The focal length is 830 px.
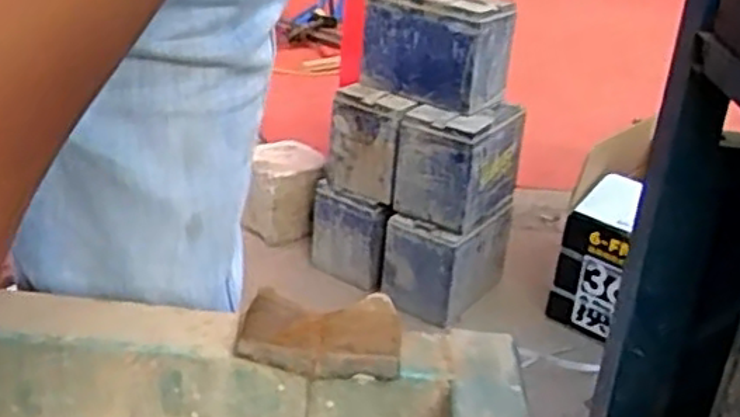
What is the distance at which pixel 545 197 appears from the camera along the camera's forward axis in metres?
2.024

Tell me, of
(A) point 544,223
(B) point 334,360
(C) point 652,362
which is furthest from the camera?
(A) point 544,223

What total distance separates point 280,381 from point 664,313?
0.276 metres

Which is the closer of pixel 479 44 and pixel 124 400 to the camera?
pixel 124 400

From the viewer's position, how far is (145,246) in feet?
1.665

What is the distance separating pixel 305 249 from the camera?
1.688 metres

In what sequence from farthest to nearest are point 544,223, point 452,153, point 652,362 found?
1. point 544,223
2. point 452,153
3. point 652,362

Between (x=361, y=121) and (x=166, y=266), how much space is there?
3.342 ft

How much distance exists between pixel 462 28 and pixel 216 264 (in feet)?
3.246

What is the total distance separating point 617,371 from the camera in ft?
1.909

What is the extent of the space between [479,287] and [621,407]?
1046 mm

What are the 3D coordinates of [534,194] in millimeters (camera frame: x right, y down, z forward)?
(407, -34, 2015)

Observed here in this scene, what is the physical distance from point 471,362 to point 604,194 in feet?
3.686

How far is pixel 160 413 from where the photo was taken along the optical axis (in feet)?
1.477

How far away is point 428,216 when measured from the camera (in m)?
1.473

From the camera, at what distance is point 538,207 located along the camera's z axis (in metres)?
2.027

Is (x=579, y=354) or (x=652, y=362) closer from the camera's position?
(x=652, y=362)

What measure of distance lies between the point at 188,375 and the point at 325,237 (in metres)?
1.185

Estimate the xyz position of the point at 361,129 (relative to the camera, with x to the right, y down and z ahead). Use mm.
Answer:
(-14, -144, 1514)

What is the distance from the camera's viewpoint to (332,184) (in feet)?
5.192

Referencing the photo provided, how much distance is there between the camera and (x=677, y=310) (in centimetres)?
55.9

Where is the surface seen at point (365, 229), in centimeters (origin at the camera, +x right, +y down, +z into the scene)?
(-0.6, 3.9, 156.3)

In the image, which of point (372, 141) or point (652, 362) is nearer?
point (652, 362)
